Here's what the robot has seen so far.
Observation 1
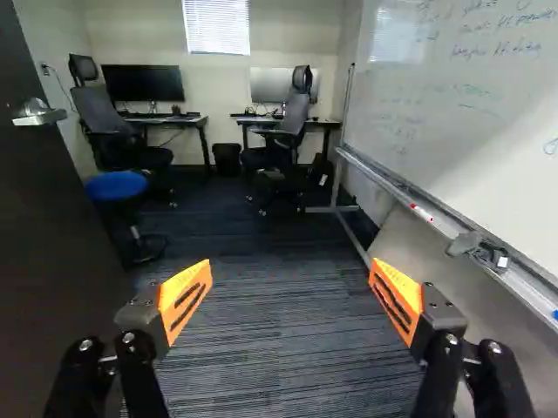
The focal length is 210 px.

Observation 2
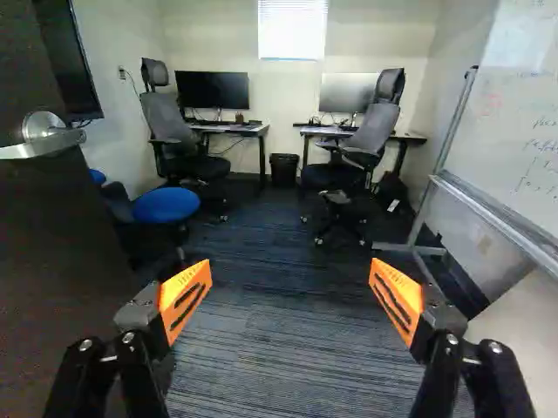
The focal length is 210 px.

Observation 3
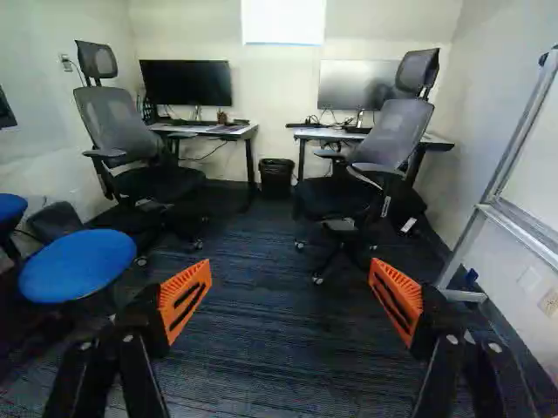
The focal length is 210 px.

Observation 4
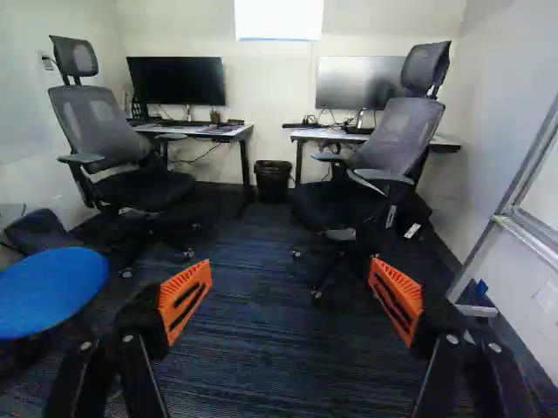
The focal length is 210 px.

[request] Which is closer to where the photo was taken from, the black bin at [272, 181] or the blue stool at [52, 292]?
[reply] the blue stool
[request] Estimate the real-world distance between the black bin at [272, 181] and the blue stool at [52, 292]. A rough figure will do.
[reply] 171 cm
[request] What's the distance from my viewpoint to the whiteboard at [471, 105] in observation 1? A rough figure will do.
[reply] 64 cm
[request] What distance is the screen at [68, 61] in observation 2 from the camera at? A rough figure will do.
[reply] 102 cm
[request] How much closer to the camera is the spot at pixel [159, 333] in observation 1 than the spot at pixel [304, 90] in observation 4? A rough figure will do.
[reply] 174 cm
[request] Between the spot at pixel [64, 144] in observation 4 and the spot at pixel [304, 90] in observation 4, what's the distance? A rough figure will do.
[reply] 194 cm
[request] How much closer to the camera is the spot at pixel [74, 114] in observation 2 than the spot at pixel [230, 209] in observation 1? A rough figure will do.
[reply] 95 cm
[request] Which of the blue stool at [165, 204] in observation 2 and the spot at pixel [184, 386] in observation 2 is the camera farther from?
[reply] the blue stool at [165, 204] in observation 2
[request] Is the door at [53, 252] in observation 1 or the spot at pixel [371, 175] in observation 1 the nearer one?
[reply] the door at [53, 252] in observation 1
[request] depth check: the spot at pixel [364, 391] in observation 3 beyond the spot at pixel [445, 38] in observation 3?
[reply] no
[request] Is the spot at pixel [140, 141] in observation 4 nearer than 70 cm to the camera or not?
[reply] no
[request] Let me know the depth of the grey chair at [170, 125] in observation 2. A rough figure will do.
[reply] 173 cm
